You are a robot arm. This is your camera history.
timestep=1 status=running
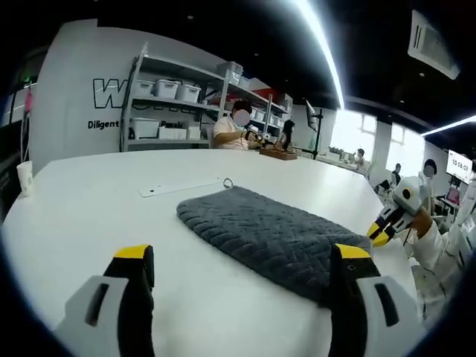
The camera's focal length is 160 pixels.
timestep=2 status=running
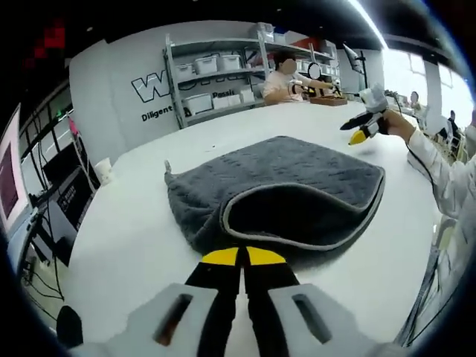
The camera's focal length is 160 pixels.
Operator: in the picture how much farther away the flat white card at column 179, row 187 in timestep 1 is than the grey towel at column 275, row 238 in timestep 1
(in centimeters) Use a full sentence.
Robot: Relative to the camera, the flat white card at column 179, row 187 in timestep 1 is deeper than the grey towel at column 275, row 238 in timestep 1 by 18.6 centimetres.
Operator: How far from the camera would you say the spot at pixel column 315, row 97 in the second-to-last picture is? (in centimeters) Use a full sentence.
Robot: The photo places the spot at pixel column 315, row 97 in the second-to-last picture at a depth of 492.5 centimetres.
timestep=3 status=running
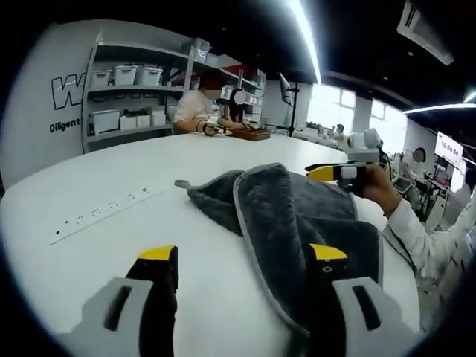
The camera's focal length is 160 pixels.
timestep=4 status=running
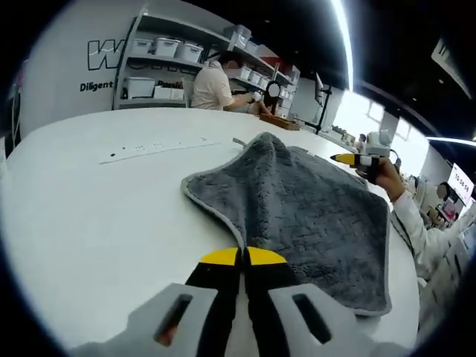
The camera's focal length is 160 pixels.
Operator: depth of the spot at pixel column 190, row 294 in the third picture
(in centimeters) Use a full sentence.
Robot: The photo places the spot at pixel column 190, row 294 in the third picture at a depth of 12.7 centimetres.
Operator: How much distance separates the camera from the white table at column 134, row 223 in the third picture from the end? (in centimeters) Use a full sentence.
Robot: From where the picture was taken, the white table at column 134, row 223 in the third picture from the end is about 23.9 centimetres away.
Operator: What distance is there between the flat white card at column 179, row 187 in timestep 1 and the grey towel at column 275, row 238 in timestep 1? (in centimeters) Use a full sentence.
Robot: In the real scene, the flat white card at column 179, row 187 in timestep 1 and the grey towel at column 275, row 238 in timestep 1 are separated by 28.5 centimetres, point to point.
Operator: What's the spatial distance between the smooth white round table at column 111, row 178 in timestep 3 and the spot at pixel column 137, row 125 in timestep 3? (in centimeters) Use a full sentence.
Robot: distance from the smooth white round table at column 111, row 178 in timestep 3 to the spot at pixel column 137, row 125 in timestep 3 is roughly 192.6 centimetres
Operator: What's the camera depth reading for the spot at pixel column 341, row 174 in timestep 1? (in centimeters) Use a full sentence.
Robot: The spot at pixel column 341, row 174 in timestep 1 has a depth from the camera of 109.0 centimetres.
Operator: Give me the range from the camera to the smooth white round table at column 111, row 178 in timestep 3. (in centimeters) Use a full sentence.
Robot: The smooth white round table at column 111, row 178 in timestep 3 has a depth from the camera of 32.2 centimetres.
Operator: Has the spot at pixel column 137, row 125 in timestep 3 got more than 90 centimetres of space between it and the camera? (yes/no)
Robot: Yes.
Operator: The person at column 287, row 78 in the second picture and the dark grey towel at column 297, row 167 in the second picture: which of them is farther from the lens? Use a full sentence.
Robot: Comparing the dark grey towel at column 297, row 167 in the second picture and the person at column 287, row 78 in the second picture, the more distant object is the person.
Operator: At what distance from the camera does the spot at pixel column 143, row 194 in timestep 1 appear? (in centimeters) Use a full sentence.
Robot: The distance from the camera to the spot at pixel column 143, row 194 in timestep 1 is 30.7 centimetres.
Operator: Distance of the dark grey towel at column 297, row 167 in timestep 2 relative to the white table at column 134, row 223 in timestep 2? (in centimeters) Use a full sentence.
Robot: Taking depth into account, the white table at column 134, row 223 in timestep 2 and the dark grey towel at column 297, row 167 in timestep 2 are 33.4 centimetres apart.
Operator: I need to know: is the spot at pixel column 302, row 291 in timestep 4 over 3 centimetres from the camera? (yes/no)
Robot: Yes.
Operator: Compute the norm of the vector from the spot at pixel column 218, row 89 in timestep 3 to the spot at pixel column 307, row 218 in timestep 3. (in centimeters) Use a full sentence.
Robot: The 3D distance between the spot at pixel column 218, row 89 in timestep 3 and the spot at pixel column 307, row 218 in timestep 3 comes to 131.2 centimetres.
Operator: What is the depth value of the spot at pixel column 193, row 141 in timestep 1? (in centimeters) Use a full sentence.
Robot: The camera is separated from the spot at pixel column 193, row 141 in timestep 1 by 235.7 centimetres.
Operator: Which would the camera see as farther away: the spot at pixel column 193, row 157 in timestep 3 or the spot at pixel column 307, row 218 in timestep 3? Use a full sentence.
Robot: Of the two, the spot at pixel column 193, row 157 in timestep 3 and the spot at pixel column 307, row 218 in timestep 3, the farther is the spot at pixel column 193, row 157 in timestep 3.
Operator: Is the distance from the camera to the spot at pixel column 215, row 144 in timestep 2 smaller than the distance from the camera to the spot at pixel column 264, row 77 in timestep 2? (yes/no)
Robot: Yes.
